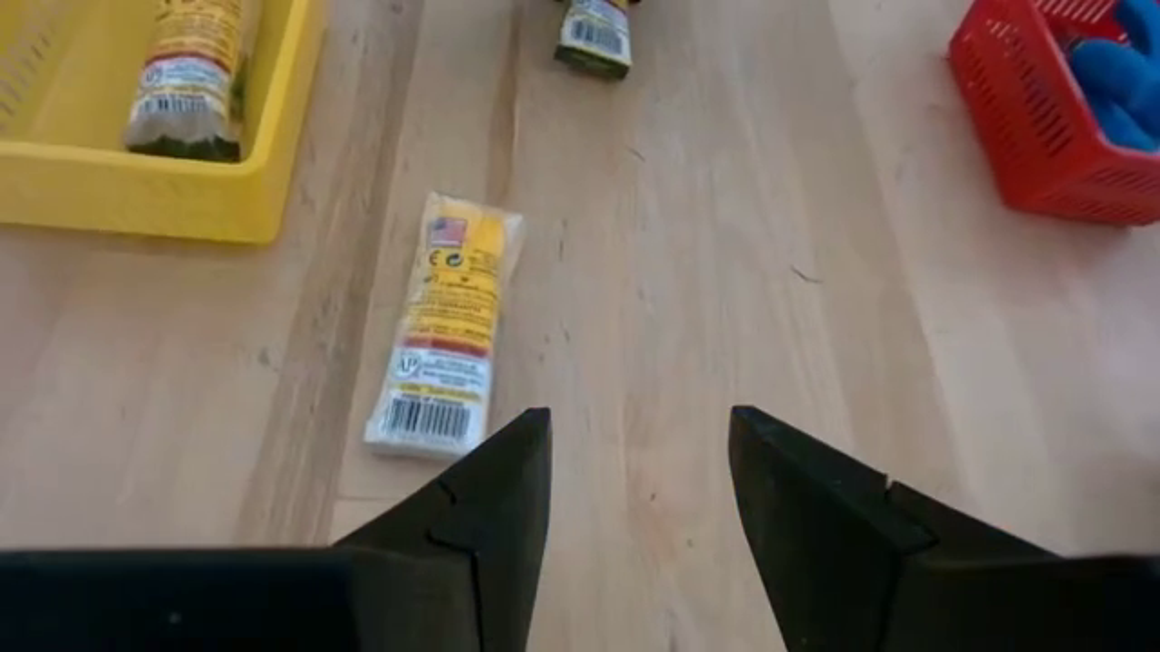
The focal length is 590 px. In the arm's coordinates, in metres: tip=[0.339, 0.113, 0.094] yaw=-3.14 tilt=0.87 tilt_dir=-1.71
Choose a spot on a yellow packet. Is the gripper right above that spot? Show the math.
Yellow packet: pixel (428, 419)
Where the gripper would land: (569, 524)
Error right in the image: about -0.047 m
Error up in the image: about 0.025 m
Image right, in the arm's axes = (cos(yaw), sin(yaw)) = (cos(-3.14), sin(-3.14)) = (-1.000, -0.002)
Image up, in the arm's axes = (-sin(yaw), cos(yaw)) = (0.002, -1.000)
Move = error right * image right + error up * image up = -0.047 * (-1.000, -0.002) + 0.025 * (0.002, -1.000) = (0.047, -0.025) m
New position = tip + move = (0.339, 0.113) + (0.047, -0.025) = (0.386, 0.088) m
Distance to move = sqrt(0.047^2 + (-0.025)^2) = 0.053 m
Lined up (within 0.02 m)? 0.053 >= 0.02, so no
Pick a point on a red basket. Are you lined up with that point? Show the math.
Red basket: pixel (1073, 178)
Where the gripper would land: (569, 524)
Error right in the image: about 0.240 m
Error up in the image: about 0.164 m
Image right, in the arm's axes = (cos(yaw), sin(yaw)) = (cos(-3.14), sin(-3.14)) = (-1.000, -0.002)
Image up, in the arm's axes = (-sin(yaw), cos(yaw)) = (0.002, -1.000)
Move = error right * image right + error up * image up = 0.240 * (-1.000, -0.002) + 0.164 * (0.002, -1.000) = (-0.240, -0.164) m
New position = tip + move = (0.339, 0.113) + (-0.240, -0.164) = (0.099, -0.051) m
Distance to move = sqrt((-0.240)^2 + (-0.164)^2) = 0.291 m
Lined up (within 0.02 m)? 0.291 >= 0.02, so no
